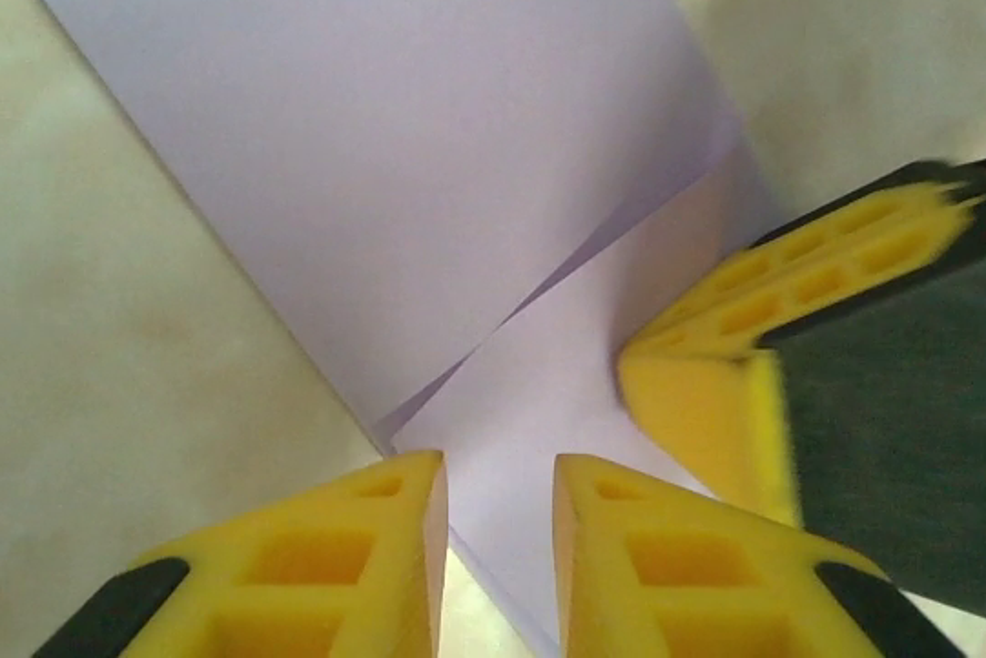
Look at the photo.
Input: what's the forward distance to the paper at 533,394 from the fingertips along the gripper's pointing direction
Give it in cm. No need to be exact. Just the number.
Output: 3
